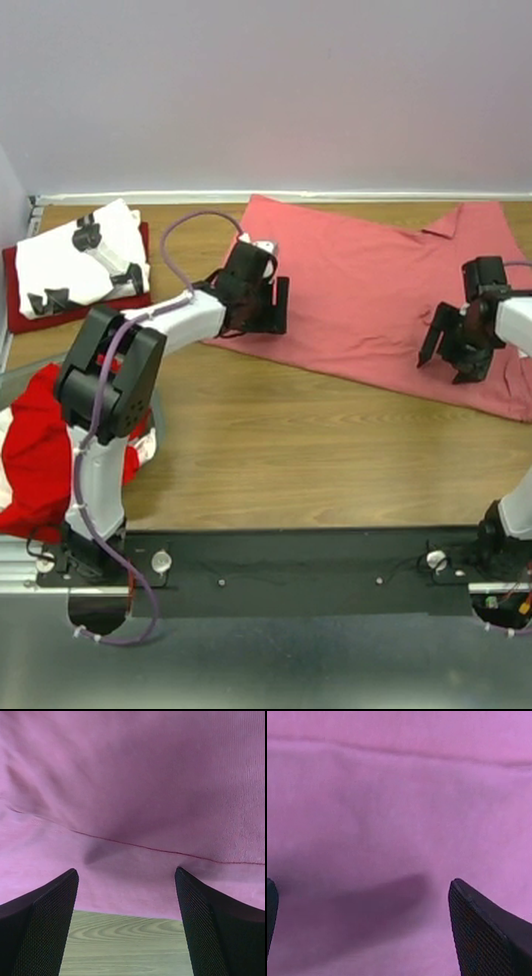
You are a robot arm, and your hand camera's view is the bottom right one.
Which is closer: the spot at pixel (x=342, y=973), the spot at pixel (x=470, y=956)?
[1] the spot at pixel (x=342, y=973)
[2] the spot at pixel (x=470, y=956)
2
How far into the scene is the pink shirt at (x=375, y=713), counting from the camera?
[1] 10.7 centimeters
[2] 15.0 centimeters
2
Find which of the spot at pixel (x=441, y=972) and the spot at pixel (x=311, y=907) lies farther from the camera.
[1] the spot at pixel (x=311, y=907)
[2] the spot at pixel (x=441, y=972)
2
From the viewpoint of this shot, is the spot at pixel (x=398, y=752) under 20 centimeters away?
[1] No
[2] Yes
2
How far does the spot at pixel (x=274, y=902) lie from the point of view of this shot?
[1] 58.9 centimeters
[2] 37.0 centimeters
[3] 23.2 centimeters
[4] 14.6 centimeters
4
